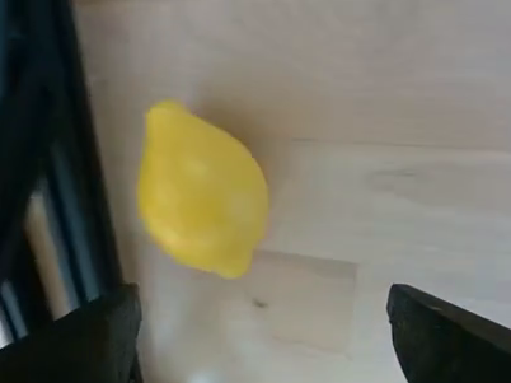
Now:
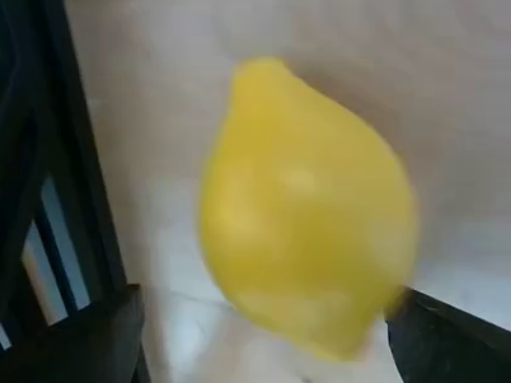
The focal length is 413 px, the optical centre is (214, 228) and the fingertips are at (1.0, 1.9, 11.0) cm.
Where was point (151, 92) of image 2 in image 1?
[136, 70]
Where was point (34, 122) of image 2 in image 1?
[50, 89]
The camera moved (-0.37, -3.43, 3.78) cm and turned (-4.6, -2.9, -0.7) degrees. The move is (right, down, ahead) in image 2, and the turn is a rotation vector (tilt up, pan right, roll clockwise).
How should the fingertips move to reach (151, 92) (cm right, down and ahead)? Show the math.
Same point in image 1: (136, 70)
Lens distortion: small
With the camera's turn undone = (136, 70) rotated by (4.6, 2.9, 0.7) degrees = (157, 31)
Disparity in y = 31 − 92 = -61 px
Pixels from centre = 31 − 228 = -197 px
Depth = (focal length × move down − pixels from centre × move ahead) ÷ disparity = (413 × (-3.43) − (-197) × 3.78) ÷ (-61) = (-1416.59 − (-744.66)) ÷ (-61) = -671.93 ÷ (-61) = 11.0 cm
Right of the camera = (x − centre x) × depth ÷ focal length = (151 − 214) × 11.0 ÷ 413 = -1.7 cm
Down from the camera = (y − centre y) × depth ÷ focal length = (92 − 228) × 11.0 ÷ 413 = -3.6 cm
Offset = (right, down, depth) − fingertips = (-1.7, -3.6, 11.0) − (1.0, 1.9, 11.0) = (-2.7, -5.5, 0.0) cm
Is that point where the fingertips would close? no
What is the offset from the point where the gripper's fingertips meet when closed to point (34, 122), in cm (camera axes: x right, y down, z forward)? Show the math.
Same point in image 1: (50, 89)
Lens distortion: small
With the camera's turn undone = (50, 89) rotated by (4.6, 2.9, 0.7) degrees = (71, 52)
Disparity in y = 52 − 122 = -70 px
Pixels from centre = 52 − 228 = -176 px
Depth = (focal length × move down − pixels from centre × move ahead) ÷ disparity = (413 × (-3.43) − (-176) × 3.78) ÷ (-70) = (-1416.59 − (-665.28)) ÷ (-70) = -751.31 ÷ (-70) = 10.7 cm
Right of the camera = (x − centre x) × depth ÷ focal length = (34 − 214) × 10.7 ÷ 413 = -4.7 cm
Down from the camera = (y − centre y) × depth ÷ focal length = (122 − 228) × 10.7 ÷ 413 = -2.7 cm
Offset = (right, down, depth) − fingertips = (-4.7, -2.7, 10.7) − (1.0, 1.9, 11.0) = (-5.7, -4.6, -0.3) cm
Is that point where the fingertips would close? no
